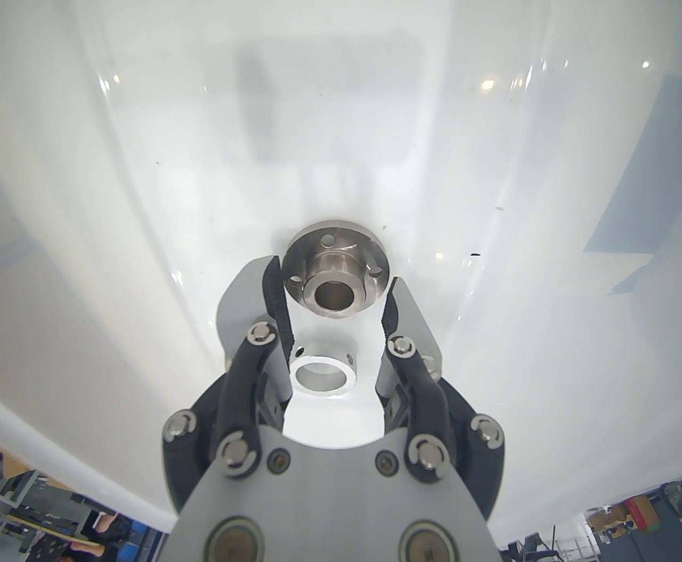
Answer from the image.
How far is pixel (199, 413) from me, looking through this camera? 7.3 centimetres
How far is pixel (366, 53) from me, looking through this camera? 8.8 centimetres
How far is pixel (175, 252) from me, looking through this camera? 14.2 centimetres
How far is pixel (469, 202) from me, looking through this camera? 11.7 centimetres
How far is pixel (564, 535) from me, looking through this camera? 277.4 centimetres
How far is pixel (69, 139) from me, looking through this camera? 10.9 centimetres
